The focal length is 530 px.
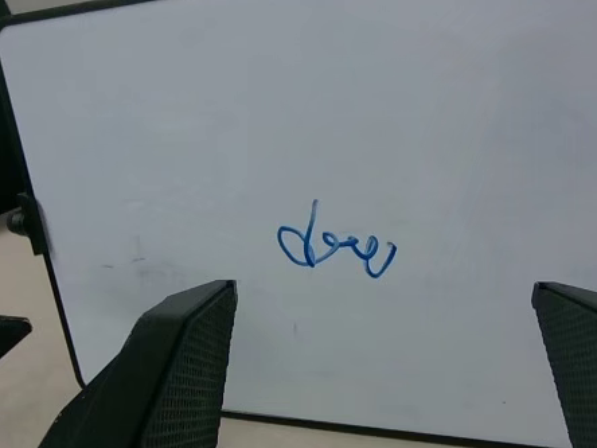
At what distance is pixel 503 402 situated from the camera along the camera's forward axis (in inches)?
8.50

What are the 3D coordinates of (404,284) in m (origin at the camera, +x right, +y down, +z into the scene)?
(0.043, 0.025, 0.215)

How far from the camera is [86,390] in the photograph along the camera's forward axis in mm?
67

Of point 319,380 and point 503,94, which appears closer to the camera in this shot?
point 503,94

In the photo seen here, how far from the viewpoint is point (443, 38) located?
182mm

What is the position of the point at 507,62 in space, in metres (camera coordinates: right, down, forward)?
(0.071, -0.054, 0.176)

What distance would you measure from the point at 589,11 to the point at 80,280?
24.9 cm

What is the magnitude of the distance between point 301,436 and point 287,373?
3.4 cm

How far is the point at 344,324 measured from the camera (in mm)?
231

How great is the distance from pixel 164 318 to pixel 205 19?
6.42 inches

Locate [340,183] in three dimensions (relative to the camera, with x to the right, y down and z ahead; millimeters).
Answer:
(17, -16, 211)

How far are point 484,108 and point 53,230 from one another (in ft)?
0.68

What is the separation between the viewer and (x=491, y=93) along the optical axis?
0.18m

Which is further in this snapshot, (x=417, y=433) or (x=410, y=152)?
(x=417, y=433)

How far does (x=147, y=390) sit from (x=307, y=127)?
0.16 m

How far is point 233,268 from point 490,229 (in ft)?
0.37

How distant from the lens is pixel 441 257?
20.6 cm

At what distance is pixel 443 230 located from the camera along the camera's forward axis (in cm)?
20.2

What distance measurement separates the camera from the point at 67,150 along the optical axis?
0.25m

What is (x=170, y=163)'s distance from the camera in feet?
0.77

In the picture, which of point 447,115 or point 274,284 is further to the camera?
point 274,284
